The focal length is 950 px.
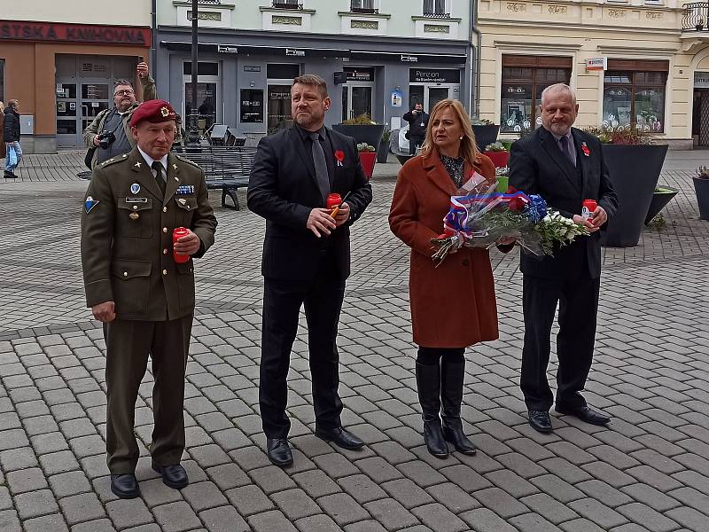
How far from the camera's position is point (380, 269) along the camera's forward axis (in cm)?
1040

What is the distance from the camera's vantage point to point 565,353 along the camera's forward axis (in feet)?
19.0

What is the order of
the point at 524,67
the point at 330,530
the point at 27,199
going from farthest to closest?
1. the point at 524,67
2. the point at 27,199
3. the point at 330,530

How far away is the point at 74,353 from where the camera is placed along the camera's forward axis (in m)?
6.92

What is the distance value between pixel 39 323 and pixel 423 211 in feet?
13.2

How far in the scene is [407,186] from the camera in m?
5.16

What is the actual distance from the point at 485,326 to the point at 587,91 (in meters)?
30.1

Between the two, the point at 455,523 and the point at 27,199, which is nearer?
the point at 455,523

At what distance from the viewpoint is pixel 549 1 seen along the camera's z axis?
107ft

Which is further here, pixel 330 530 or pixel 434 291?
pixel 434 291

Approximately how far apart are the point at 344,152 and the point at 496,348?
2.71 m

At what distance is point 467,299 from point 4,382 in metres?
3.17

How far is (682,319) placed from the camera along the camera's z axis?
27.1 ft

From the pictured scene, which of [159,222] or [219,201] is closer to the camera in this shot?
[159,222]

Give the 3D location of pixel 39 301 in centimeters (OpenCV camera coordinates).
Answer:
(-283, 32, 856)

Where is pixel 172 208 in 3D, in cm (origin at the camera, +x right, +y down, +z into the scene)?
(-88, -28, 461)

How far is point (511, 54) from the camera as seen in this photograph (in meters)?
32.6

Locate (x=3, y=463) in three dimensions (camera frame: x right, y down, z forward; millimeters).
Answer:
(-1819, 1021, 4930)

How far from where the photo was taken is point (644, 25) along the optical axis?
34.2m

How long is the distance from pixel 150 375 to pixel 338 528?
2.60 meters

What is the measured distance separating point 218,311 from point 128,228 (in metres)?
3.78

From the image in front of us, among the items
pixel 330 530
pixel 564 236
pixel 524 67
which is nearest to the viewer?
pixel 330 530

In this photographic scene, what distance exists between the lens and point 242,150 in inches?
618
